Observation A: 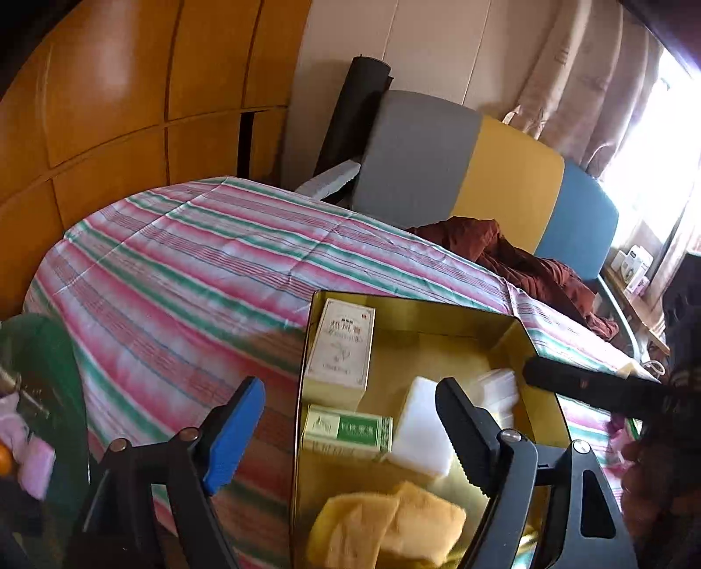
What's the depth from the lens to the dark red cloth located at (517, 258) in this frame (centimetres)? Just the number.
56.8
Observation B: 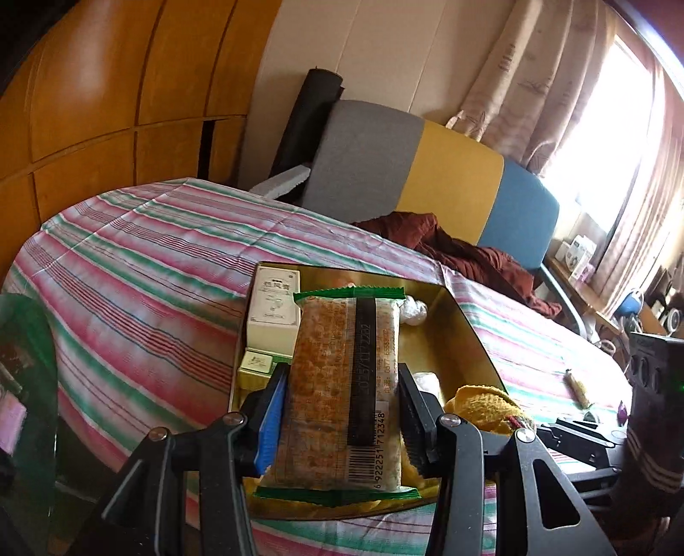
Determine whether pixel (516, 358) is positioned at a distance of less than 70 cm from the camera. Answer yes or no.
yes
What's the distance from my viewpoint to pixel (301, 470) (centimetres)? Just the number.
7.8
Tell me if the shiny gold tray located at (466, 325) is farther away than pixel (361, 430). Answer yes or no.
yes
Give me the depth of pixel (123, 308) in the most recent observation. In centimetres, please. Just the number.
24.6
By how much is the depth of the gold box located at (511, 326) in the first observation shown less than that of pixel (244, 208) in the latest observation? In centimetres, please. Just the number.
20.4
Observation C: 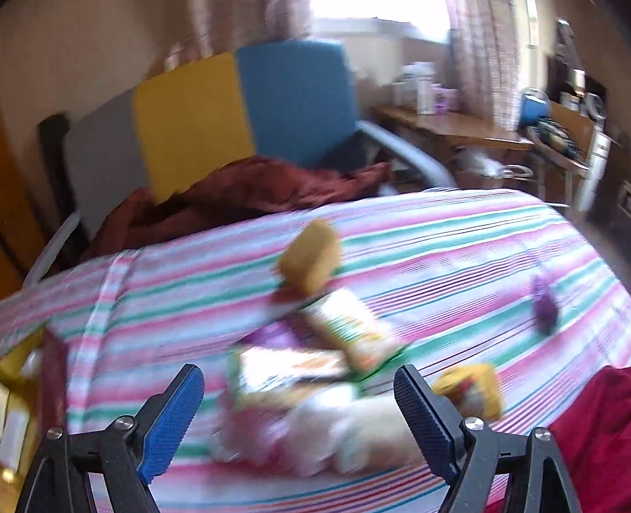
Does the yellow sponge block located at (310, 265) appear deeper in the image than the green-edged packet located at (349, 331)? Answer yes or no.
yes
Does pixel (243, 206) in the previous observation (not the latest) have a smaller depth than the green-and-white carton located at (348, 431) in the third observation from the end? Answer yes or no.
no
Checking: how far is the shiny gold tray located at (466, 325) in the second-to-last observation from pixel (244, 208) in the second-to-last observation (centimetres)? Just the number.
48.1
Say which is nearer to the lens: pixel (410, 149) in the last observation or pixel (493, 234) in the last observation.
pixel (493, 234) in the last observation
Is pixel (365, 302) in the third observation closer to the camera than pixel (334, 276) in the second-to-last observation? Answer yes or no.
yes
